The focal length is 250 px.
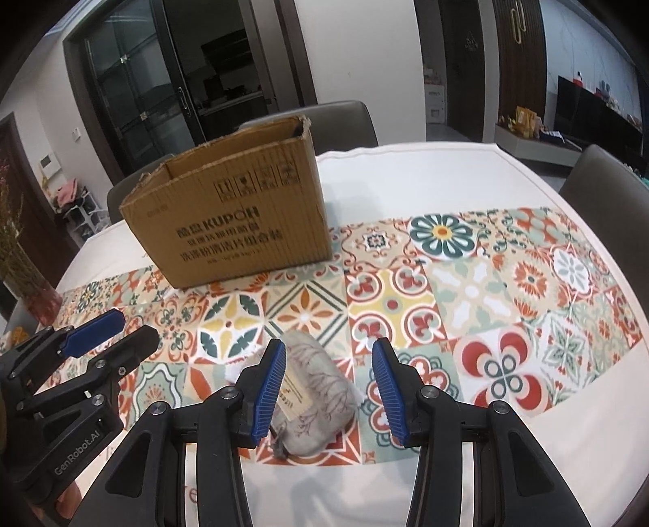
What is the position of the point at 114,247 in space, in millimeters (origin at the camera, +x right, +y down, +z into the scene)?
(-582, -86, 491)

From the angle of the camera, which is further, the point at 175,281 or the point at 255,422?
the point at 175,281

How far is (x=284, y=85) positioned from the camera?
112.6 cm

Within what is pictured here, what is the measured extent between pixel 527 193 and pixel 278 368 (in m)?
0.501

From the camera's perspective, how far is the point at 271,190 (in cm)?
22.1

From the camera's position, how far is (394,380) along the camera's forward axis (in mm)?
86

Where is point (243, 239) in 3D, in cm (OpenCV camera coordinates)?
(-9.2, -4.4, 26.1)

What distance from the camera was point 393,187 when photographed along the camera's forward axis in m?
0.392

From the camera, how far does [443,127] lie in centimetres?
264.0

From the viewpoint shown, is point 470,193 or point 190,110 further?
point 190,110

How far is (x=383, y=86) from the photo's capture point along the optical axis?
992 mm

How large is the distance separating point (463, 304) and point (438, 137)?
298.8cm

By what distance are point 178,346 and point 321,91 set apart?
1305mm

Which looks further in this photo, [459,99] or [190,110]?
[459,99]

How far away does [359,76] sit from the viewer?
954 millimetres

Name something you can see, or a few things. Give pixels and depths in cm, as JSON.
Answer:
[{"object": "cardboard box", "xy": [231, 219], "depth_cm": 23.9}, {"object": "table", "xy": [405, 170], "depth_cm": 43.0}, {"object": "grey pouch", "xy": [320, 389], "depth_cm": 17.5}, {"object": "tile-patterned cloth", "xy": [486, 283], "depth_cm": 23.8}]

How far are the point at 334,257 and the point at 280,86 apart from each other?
4.677ft

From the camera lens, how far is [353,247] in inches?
12.20
